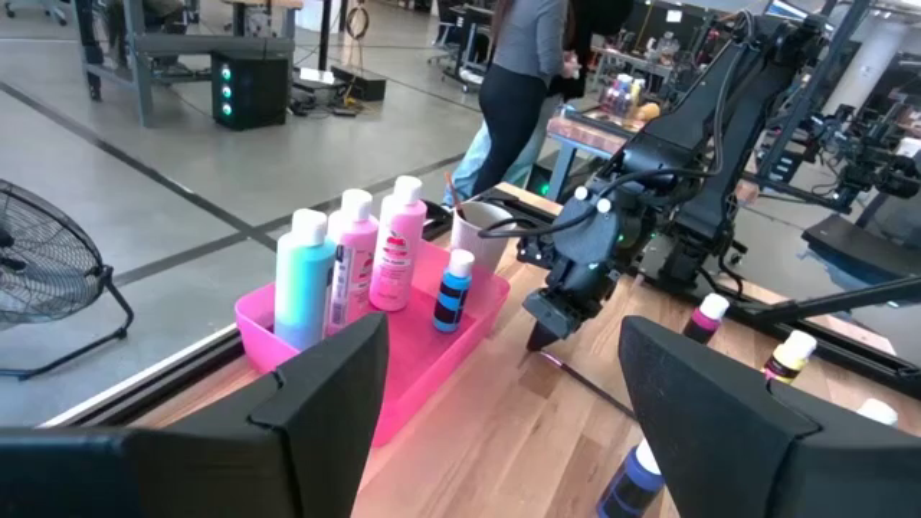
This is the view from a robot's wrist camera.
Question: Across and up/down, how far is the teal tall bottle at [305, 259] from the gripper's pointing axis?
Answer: left: 143 mm, then down: 75 mm

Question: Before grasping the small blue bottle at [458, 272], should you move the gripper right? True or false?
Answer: false

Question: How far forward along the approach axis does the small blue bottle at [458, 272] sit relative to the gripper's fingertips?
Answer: 389 mm

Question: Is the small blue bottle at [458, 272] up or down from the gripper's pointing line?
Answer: down

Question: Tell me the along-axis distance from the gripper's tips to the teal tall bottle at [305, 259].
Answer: 270 mm

